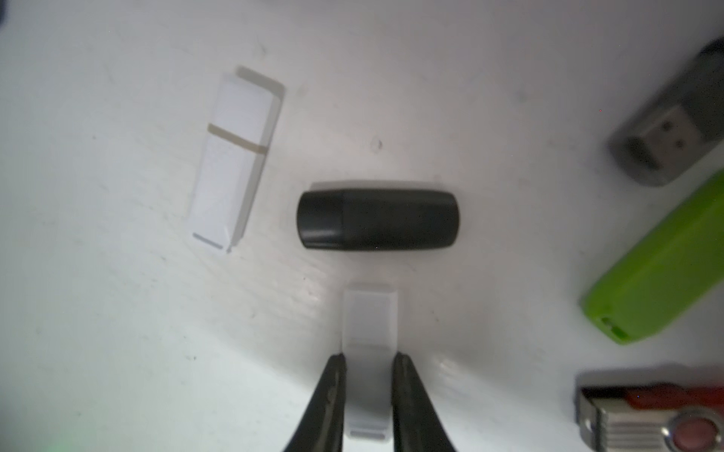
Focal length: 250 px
Query: gripper aperture needed for the black capped drive, in cm?
Result: 2 centimeters
Query: What's the span of the black capped drive along its longest direction?
A) 3 centimeters
B) 5 centimeters
Result: B
Query: Estimate how far from the lens the white tabletop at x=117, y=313 is.
A) 10 centimeters
B) 5 centimeters
Result: A
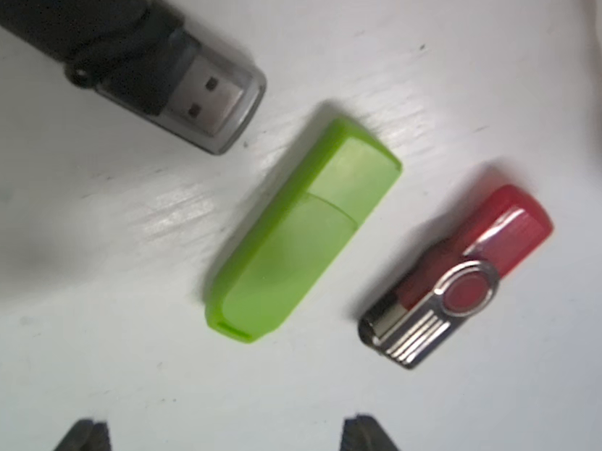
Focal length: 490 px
Query: gripper aperture needed for the green flash drive at x=303, y=229?
A) 1 centimeter
B) 2 centimeters
Result: B
Query: What's the span of the green flash drive at x=303, y=229 along its longest direction?
A) 6 centimeters
B) 34 centimeters
C) 11 centimeters
D) 19 centimeters
Result: A
Query: Estimate how far from the lens the green flash drive at x=303, y=229 is.
A) 11 centimeters
B) 7 centimeters
Result: A
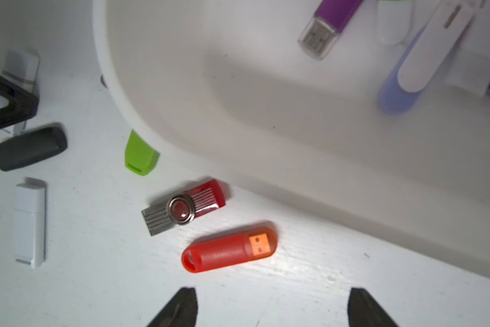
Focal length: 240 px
Query: Estimate how far from the lens the red swivel drive at x=184, y=208 is.
A) 15 centimeters
B) 57 centimeters
C) 29 centimeters
Result: A
